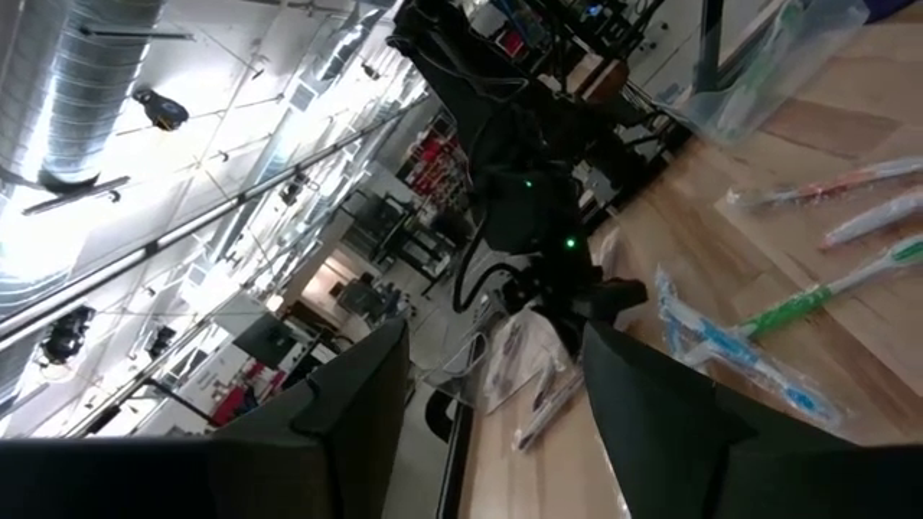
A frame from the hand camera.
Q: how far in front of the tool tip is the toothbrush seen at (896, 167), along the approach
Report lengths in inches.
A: Approximately 9.3 in.
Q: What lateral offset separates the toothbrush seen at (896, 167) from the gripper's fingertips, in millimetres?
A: 294 mm right or so.
